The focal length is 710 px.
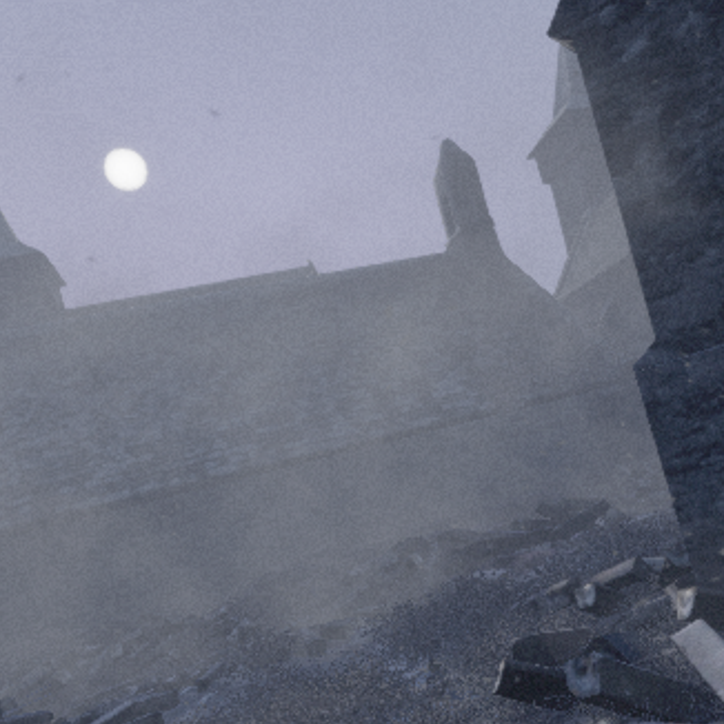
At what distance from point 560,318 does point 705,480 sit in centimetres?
1708

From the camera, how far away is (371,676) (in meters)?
5.56

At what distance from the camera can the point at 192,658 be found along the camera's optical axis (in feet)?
31.4

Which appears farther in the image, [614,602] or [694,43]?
[614,602]

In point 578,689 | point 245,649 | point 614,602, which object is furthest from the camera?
point 245,649

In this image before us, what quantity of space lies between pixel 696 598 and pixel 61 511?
15221mm

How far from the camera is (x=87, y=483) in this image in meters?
17.4

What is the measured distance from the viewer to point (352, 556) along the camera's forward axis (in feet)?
47.1

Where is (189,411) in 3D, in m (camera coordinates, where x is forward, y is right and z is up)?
(19.42, -4.39, -1.43)

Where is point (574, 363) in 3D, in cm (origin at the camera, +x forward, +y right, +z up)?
(1951, 604, -8)

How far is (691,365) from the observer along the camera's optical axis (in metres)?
4.68

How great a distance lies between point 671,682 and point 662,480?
10.7 meters

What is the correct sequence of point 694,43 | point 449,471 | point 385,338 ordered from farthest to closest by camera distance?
point 385,338 > point 449,471 > point 694,43

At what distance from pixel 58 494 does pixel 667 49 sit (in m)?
16.1

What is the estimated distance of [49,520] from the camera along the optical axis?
1652 cm

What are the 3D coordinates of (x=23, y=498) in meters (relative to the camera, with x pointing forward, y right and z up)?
(17.15, -7.59, -3.23)

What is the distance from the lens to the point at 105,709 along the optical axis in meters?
8.14

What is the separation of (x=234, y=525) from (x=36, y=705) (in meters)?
8.22

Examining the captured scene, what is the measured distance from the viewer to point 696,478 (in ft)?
15.3

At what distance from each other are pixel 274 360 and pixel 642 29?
55.7 feet

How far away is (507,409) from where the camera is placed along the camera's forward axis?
18.4 meters

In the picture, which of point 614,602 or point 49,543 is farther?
point 49,543
